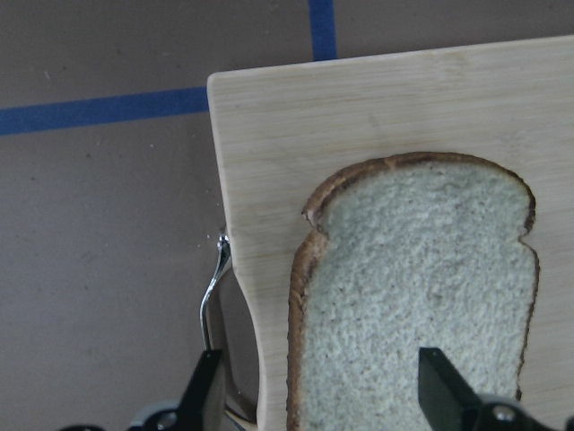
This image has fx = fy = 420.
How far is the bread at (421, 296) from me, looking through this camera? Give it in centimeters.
I'd say 17.4 cm.
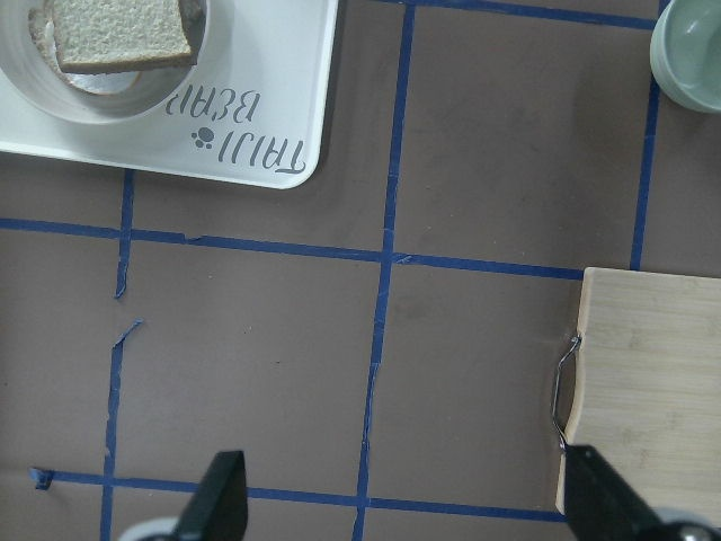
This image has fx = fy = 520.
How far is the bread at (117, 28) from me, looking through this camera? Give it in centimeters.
I'd say 43.4 cm.
